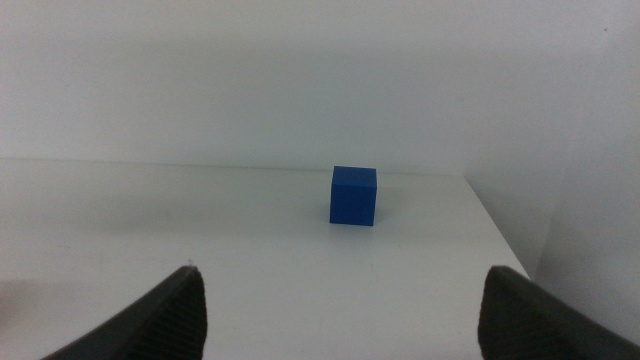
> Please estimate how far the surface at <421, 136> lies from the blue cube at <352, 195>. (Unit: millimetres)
Estimated: 189 mm.
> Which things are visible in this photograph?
A blue cube on a white surface, pale walls and two dark gripper fingers are visible.
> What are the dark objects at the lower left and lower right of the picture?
The fingers of a gripper
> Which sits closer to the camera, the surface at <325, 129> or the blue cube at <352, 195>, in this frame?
That would be the blue cube at <352, 195>.
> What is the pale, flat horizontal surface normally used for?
Supporting objects placed upon it
